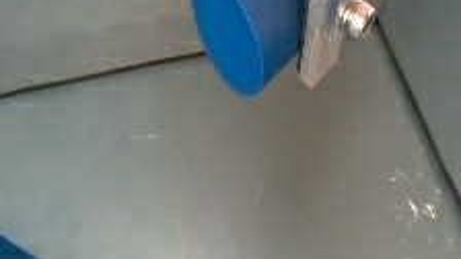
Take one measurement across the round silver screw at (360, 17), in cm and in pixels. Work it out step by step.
Real span ≈ 1.1 cm
Edges: (340, 17), (373, 17)
Apparent span = 373 - 340 = 33 px
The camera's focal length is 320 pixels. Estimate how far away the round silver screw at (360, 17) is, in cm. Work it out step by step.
Depth = focal length * real span / apparent span = 320 * 1.1 / 33 = 10.7 cm
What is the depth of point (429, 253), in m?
0.272
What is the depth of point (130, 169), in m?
0.305
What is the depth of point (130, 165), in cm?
30.7
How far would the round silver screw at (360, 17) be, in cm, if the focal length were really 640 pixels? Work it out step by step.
Depth = focal length * real span / apparent span = 640 * 1.1 / 33 = 21.3 cm
